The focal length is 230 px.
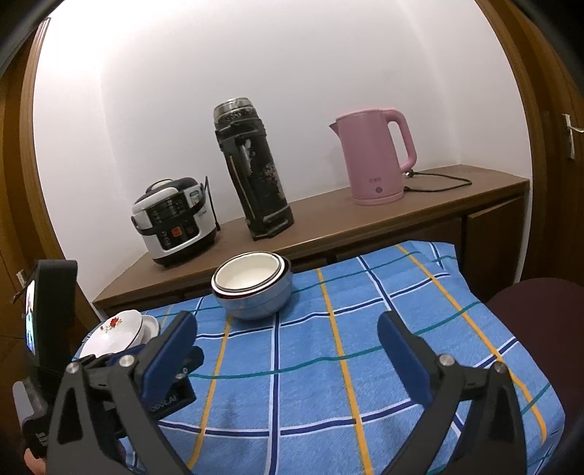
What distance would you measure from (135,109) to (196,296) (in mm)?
811

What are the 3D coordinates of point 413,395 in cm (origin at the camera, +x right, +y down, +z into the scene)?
(5.1, 5.8, 6.4)

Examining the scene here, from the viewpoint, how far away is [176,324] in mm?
93

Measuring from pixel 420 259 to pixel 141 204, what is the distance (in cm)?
60.4

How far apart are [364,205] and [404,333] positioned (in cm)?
47.9

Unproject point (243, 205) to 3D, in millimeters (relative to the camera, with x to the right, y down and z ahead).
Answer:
(-91, -97, 476)

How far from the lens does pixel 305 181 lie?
764 mm

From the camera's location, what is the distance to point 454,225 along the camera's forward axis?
1.329 feet

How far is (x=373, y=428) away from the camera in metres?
0.13

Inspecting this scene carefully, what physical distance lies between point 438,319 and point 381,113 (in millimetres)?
467

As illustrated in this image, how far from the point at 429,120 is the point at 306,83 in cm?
50.5

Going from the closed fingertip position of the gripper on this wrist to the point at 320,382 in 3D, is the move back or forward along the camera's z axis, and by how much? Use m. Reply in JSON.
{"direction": "forward", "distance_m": 0.070}

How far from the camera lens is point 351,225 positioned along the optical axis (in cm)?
42.4

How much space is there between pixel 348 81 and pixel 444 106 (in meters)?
0.43

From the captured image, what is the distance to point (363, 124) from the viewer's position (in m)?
0.43

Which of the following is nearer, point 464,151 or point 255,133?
point 255,133

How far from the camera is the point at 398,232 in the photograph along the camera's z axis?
414 millimetres

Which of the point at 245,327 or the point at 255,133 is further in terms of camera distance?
the point at 255,133

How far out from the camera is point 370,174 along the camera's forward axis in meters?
0.48

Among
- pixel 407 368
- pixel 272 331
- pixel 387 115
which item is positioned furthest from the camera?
pixel 387 115

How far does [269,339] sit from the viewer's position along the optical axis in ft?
0.92

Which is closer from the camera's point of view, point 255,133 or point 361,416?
point 361,416

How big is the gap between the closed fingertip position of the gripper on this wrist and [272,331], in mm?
182

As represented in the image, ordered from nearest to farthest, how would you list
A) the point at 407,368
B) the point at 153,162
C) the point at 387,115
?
the point at 407,368, the point at 387,115, the point at 153,162

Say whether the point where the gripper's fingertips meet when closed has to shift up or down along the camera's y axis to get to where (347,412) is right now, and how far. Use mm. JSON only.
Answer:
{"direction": "down", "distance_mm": 111}

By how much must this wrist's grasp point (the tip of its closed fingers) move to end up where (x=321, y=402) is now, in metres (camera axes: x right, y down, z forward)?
(0.034, 0.110, 0.047)

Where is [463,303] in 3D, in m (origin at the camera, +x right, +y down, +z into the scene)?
(0.224, 0.068, 0.210)
